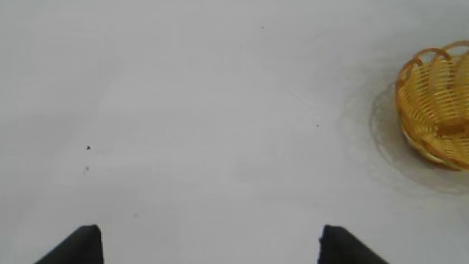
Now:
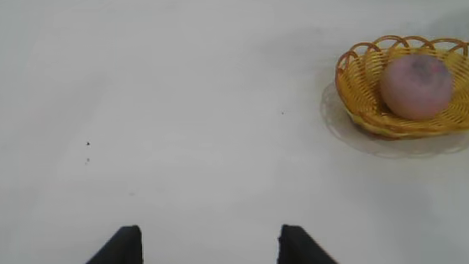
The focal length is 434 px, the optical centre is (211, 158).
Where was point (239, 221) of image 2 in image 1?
[265, 262]
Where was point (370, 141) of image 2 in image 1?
[426, 170]
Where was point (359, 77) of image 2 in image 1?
[420, 89]
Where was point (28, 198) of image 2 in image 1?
[16, 212]
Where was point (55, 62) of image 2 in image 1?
[57, 39]
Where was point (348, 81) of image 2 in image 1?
[408, 94]
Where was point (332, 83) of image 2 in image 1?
[386, 94]
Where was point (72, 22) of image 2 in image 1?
out of view
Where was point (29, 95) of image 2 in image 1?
[24, 79]
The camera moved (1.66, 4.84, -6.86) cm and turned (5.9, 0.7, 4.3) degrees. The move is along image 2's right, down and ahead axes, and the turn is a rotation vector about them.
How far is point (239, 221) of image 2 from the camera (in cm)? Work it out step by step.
Same point in image 1: (265, 262)
Lens distortion: small
With the camera's turn undone = (265, 262) rotated by (-5.9, -0.7, -4.3) degrees = (271, 306)
Disparity in y = 306 - 221 = 85 px
Pixels from centre = 306 - 158 = 148 px
Depth = (focal length * move down - pixels from centre * move ahead) / disparity = (434 * 4.84 - 148 * (-6.86)) / 85 = (2100.56 - (-1015.28)) / 85 = 3115.84 / 85 = 36.7 cm
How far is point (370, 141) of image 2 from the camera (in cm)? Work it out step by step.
Same point in image 1: (426, 170)
Lens distortion: small
With the camera's turn undone = (426, 170) rotated by (-5.9, -0.7, -4.3) degrees = (423, 199)
Disparity in y = 199 - 141 = 58 px
Pixels from centre = 199 - 158 = 41 px
Depth = (focal length * move down - pixels from centre * move ahead) / disparity = (434 * 4.84 - 41 * (-6.86)) / 58 = (2100.56 - (-281.26)) / 58 = 2381.82 / 58 = 41.1 cm
